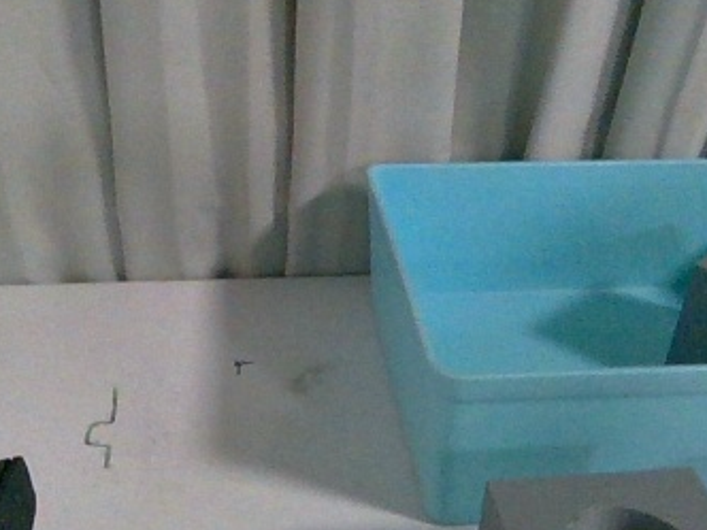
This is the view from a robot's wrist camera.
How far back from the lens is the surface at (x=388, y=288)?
The surface at (x=388, y=288) lies at roughly 50.5 cm from the camera.
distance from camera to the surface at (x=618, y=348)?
The camera sees the surface at (x=618, y=348) at a depth of 58.0 cm.
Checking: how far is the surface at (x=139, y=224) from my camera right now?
The surface at (x=139, y=224) is at a depth of 59.7 cm.
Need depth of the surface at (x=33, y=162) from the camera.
The surface at (x=33, y=162) has a depth from the camera of 55.9 cm.
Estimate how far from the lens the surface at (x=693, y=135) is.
In camera coordinates, the surface at (x=693, y=135) has a depth of 61.8 cm.
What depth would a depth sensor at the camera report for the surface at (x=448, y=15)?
Along the camera's viewing axis, the surface at (x=448, y=15) is 53.9 cm out.
